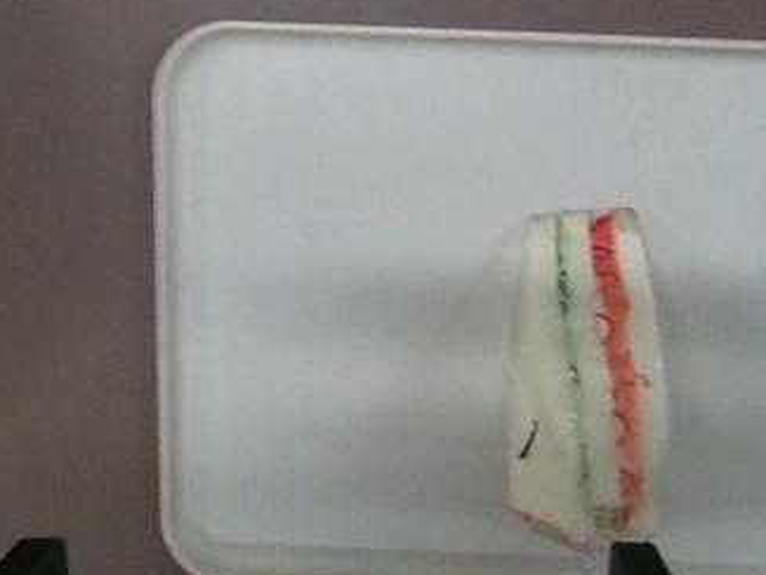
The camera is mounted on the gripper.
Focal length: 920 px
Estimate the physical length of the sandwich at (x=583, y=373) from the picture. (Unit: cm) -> 14.7 cm
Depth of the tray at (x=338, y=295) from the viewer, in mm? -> 422 mm
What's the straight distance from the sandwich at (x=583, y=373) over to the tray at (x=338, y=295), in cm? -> 12.0 cm
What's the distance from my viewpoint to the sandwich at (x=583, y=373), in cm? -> 36.8 cm
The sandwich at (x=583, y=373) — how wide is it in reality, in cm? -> 7.0 cm
